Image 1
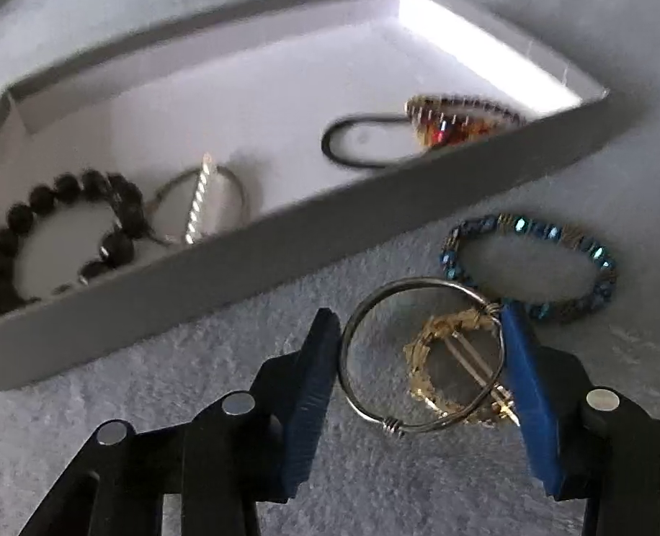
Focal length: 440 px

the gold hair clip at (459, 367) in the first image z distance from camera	0.129 m.
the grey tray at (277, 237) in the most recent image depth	0.133 m.
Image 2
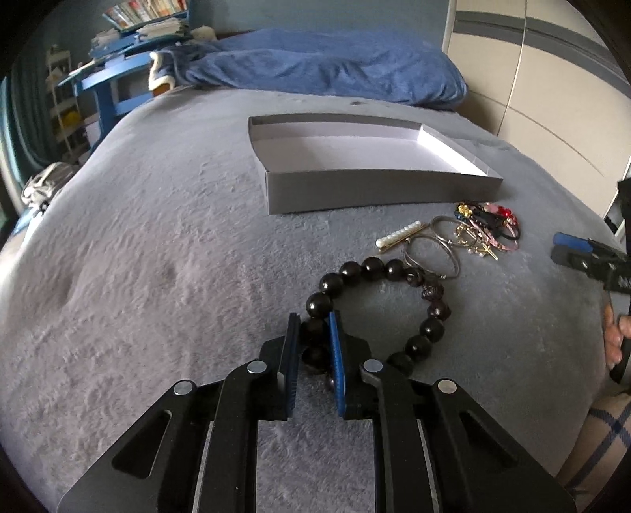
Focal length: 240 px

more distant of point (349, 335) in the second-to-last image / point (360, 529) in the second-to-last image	Point (349, 335) in the second-to-last image.
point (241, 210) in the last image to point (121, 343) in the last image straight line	0.135 m.
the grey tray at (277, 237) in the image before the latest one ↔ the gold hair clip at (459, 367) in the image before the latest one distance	0.067 m.
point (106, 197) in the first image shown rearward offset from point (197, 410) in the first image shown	0.052 m.
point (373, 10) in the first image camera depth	0.276 m.
